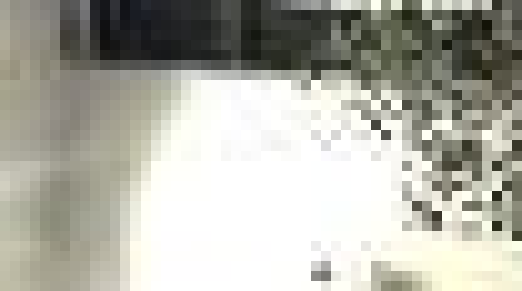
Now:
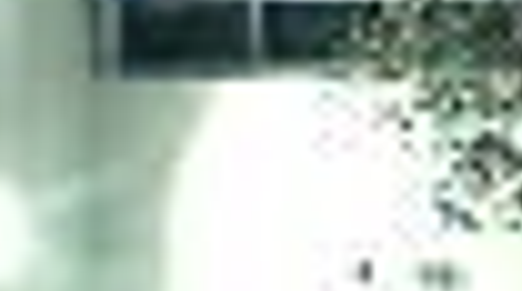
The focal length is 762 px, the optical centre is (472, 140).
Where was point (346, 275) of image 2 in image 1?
[305, 276]
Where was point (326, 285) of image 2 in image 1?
[284, 285]
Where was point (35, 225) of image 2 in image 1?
[1, 204]
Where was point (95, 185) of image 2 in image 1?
[62, 170]
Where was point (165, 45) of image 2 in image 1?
[138, 41]
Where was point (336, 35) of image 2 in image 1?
[310, 40]
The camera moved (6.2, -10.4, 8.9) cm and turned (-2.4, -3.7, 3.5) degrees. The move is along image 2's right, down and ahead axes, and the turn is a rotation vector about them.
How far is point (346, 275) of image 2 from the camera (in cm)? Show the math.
Same point in image 1: (305, 276)
Lens distortion: small
Corrected for the turn = (305, 276) rotated by (2.4, 3.7, -3.5) degrees = (364, 250)
Disparity in y = 250 - 275 = -25 px
Pixels from centre = 250 - 140 = 110 px
Depth = (focal length * move down - pixels from centre * move ahead) / disparity = (762 * (-10.4) - 110 * 8.9) / (-25) = (-7924.8 - 979) / (-25) = -8903.8 / (-25) = 356.2 cm
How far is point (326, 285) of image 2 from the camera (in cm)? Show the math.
Same point in image 1: (284, 285)
Lens distortion: small
Corrected for the turn = (284, 285) rotated by (2.4, 3.7, -3.5) degrees = (345, 260)
Disparity in y = 260 - 285 = -25 px
Pixels from centre = 260 - 140 = 120 px
Depth = (focal length * move down - pixels from centre * move ahead) / disparity = (762 * (-10.4) - 120 * 8.9) / (-25) = (-7924.8 - 1068) / (-25) = -8992.8 / (-25) = 359.7 cm
